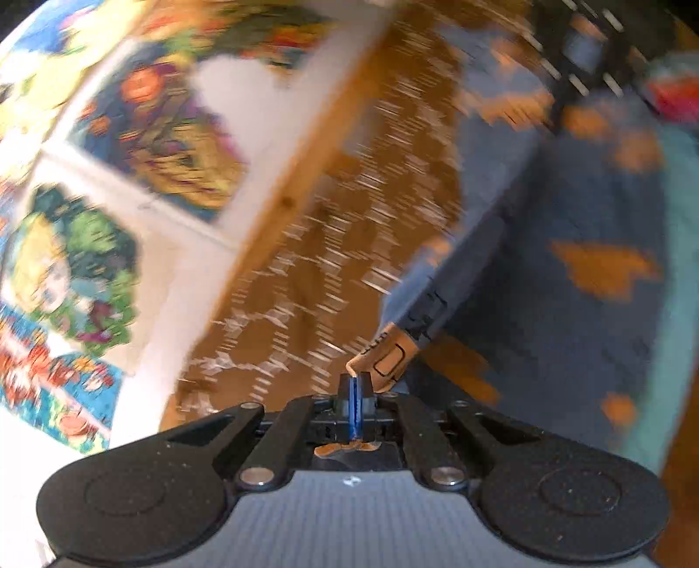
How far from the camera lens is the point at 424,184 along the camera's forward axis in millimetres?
400

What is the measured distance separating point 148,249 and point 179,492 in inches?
22.33

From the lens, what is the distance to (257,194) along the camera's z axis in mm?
558

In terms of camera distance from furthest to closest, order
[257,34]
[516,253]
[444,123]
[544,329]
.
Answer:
[257,34] → [444,123] → [516,253] → [544,329]

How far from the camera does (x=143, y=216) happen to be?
475 millimetres

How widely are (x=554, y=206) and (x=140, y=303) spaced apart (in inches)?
25.03

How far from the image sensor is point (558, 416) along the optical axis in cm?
18.3

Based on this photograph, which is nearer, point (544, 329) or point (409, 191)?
point (544, 329)

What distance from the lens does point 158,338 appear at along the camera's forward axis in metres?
0.528

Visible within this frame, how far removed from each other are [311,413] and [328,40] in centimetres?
75.0

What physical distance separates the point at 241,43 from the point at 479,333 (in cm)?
67.5

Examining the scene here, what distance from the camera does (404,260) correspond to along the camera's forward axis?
344 mm

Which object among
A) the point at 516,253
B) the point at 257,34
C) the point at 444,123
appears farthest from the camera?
the point at 257,34

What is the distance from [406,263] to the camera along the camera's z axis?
340 millimetres

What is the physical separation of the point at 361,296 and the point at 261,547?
313 millimetres

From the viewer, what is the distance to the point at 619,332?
0.577ft

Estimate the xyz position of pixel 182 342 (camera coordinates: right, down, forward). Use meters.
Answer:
(-0.321, 0.074, 0.549)

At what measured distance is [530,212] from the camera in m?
0.265

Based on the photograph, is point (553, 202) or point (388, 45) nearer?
point (553, 202)

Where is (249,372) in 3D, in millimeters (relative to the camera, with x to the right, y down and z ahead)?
(-116, 78, 346)

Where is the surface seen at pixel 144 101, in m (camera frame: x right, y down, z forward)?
(-0.390, -0.377, 0.423)

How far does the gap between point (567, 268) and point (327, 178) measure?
425mm

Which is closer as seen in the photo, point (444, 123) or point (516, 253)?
point (516, 253)
